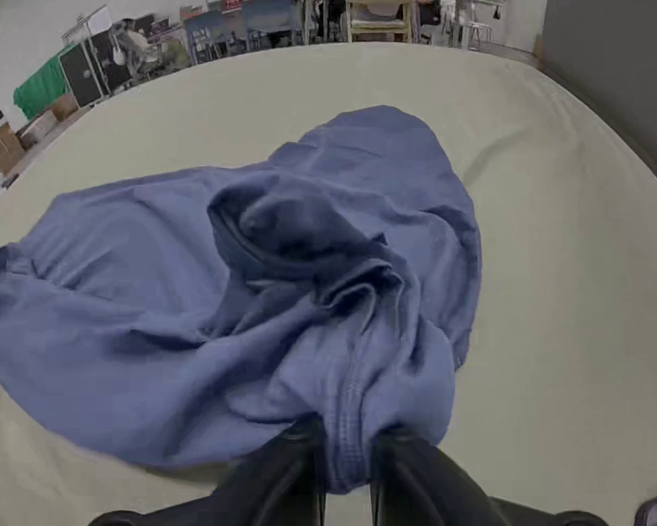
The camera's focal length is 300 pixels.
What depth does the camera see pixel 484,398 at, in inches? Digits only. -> 6.3
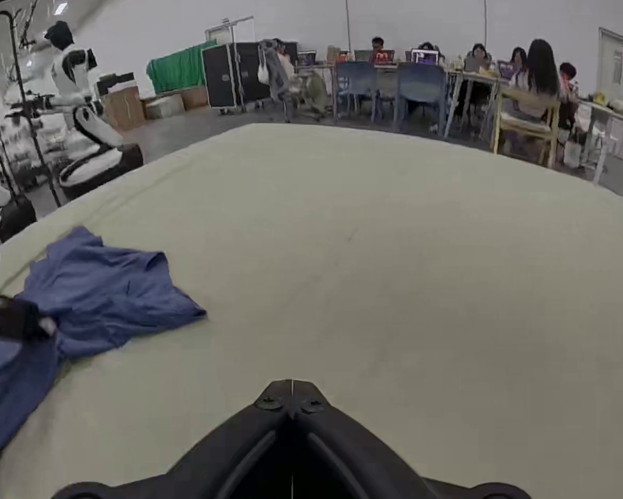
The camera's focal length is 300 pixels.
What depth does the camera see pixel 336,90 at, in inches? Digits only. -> 127.1
